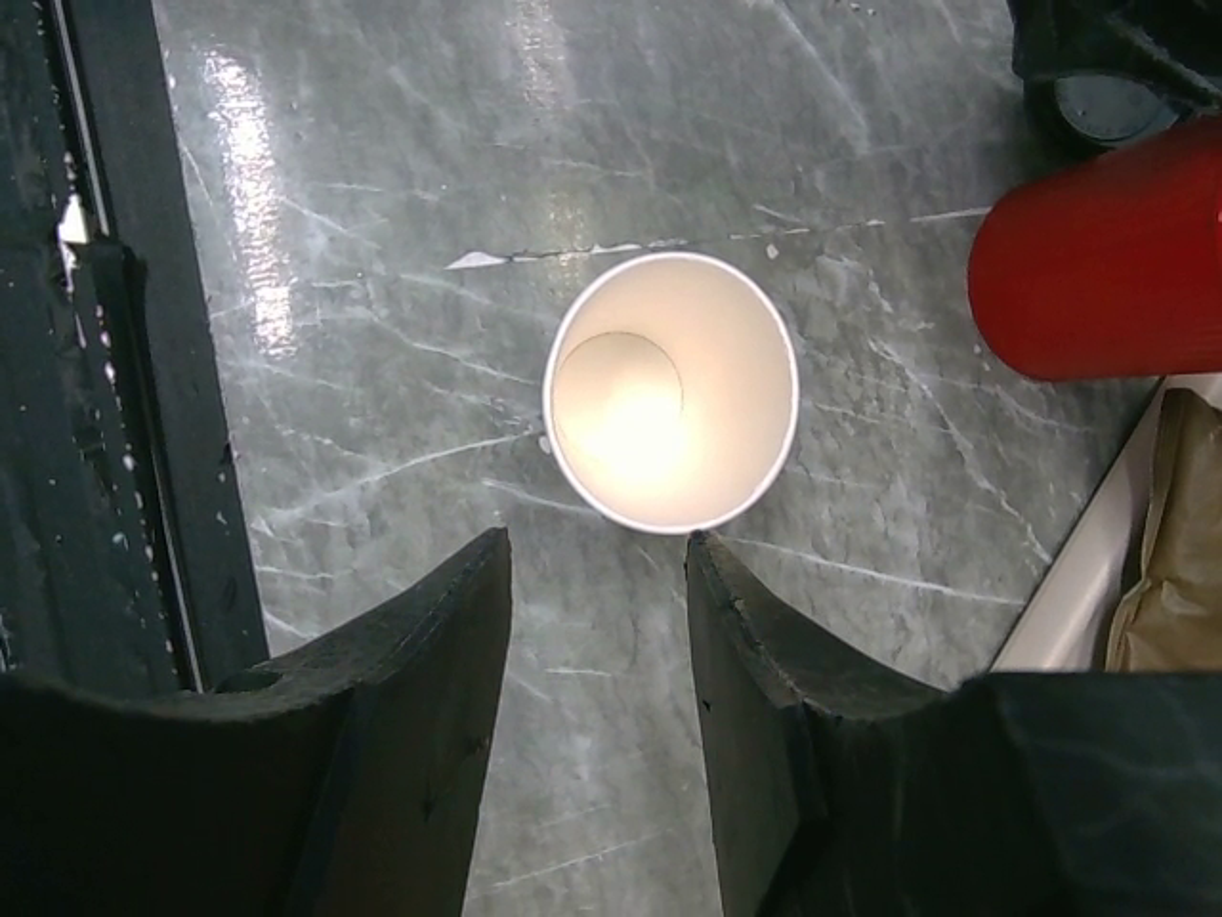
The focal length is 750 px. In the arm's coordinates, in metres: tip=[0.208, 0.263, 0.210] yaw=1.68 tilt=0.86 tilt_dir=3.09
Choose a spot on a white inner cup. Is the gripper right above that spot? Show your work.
White inner cup: pixel (673, 363)
Spot straight below the gripper: (536, 479)
Gap right in the picture ≈ 0.062 m
Gap up in the picture ≈ 0.054 m
Picture right, in the arm's axes = (cos(yaw), sin(yaw)) = (cos(1.68), sin(1.68)) = (-0.109, 0.994)
Picture up, in the arm's axes = (-sin(yaw), cos(yaw)) = (-0.994, -0.109)
Move = gap right × picture right + gap up × picture up = 0.062 × (-0.109, 0.994) + 0.054 × (-0.994, -0.109) = (-0.060, 0.056) m
Target = tip + move = (0.208, 0.263) + (-0.060, 0.056) = (0.148, 0.319) m
Length of the move = √((-0.060)² + 0.056²) = 0.082 m
Lined up (within 0.02 m)? 0.082 ≥ 0.02, so no
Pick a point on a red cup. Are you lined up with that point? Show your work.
Red cup: pixel (1096, 258)
Spot straight below the gripper: (536, 479)
Gap right in the picture ≈ 0.225 m
Gap up in the picture ≈ 0.095 m
Picture right, in the arm's axes = (cos(yaw), sin(yaw)) = (cos(1.68), sin(1.68)) = (-0.109, 0.994)
Picture up, in the arm's axes = (-sin(yaw), cos(yaw)) = (-0.994, -0.109)
Move = gap right × picture right + gap up × picture up = 0.225 × (-0.109, 0.994) + 0.095 × (-0.994, -0.109) = (-0.119, 0.213) m
Target = tip + move = (0.208, 0.263) + (-0.119, 0.213) = (0.089, 0.476) m
Length of the move = √((-0.119)² + 0.213²) = 0.244 m
Lined up (within 0.02 m)? 0.244 ≥ 0.02, so no
